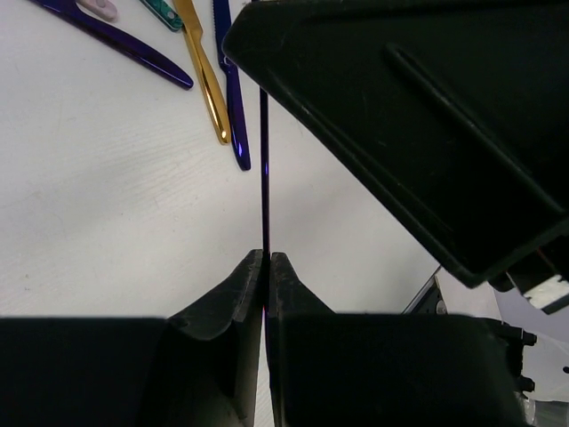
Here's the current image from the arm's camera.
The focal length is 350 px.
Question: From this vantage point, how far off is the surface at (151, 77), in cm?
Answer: About 28.2 cm.

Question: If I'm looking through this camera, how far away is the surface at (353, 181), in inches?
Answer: About 17.3 in.

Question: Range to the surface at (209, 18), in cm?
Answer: About 32.0 cm.

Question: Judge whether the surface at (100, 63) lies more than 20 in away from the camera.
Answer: No.

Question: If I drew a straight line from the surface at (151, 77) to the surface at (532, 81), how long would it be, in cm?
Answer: About 27.8 cm.

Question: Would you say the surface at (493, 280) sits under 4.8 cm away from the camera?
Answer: No.

